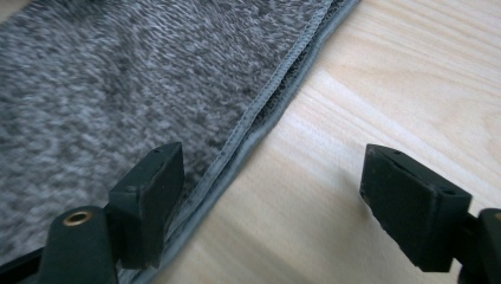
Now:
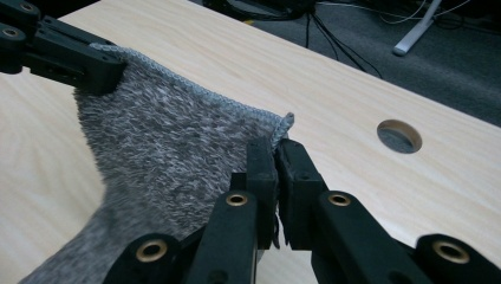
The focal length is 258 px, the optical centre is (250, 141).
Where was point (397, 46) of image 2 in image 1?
out of view
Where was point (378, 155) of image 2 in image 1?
out of view
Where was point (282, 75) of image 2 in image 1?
out of view
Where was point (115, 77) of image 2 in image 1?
moved
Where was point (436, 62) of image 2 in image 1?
out of view
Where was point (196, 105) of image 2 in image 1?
moved
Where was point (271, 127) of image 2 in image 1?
moved
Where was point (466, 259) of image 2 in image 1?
on the gripper
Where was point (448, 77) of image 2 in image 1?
out of view
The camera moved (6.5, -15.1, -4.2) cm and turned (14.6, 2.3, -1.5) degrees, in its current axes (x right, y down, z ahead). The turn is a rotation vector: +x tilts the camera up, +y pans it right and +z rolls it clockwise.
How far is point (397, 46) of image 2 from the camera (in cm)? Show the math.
Match in image 1: out of view, so can't triangulate
Depth by eye: about 142.3 cm
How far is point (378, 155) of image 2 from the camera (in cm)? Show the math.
Match in image 1: out of view, so can't triangulate
Depth by eye: about 27.9 cm
